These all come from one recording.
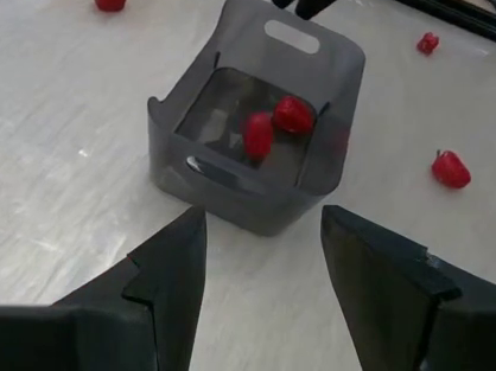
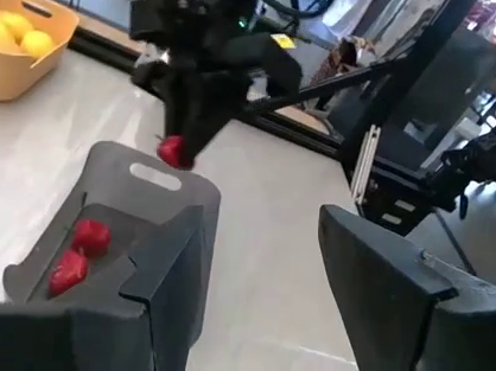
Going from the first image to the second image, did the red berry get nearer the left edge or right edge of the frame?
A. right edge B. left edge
B

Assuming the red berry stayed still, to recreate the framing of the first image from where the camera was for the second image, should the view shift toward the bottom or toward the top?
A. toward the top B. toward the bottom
B

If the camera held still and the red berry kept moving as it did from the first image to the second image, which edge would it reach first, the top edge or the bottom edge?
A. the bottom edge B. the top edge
A

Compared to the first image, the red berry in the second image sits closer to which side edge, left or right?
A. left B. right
A

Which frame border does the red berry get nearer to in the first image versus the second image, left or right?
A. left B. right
B

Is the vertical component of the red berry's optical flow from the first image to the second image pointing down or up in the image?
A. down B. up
A

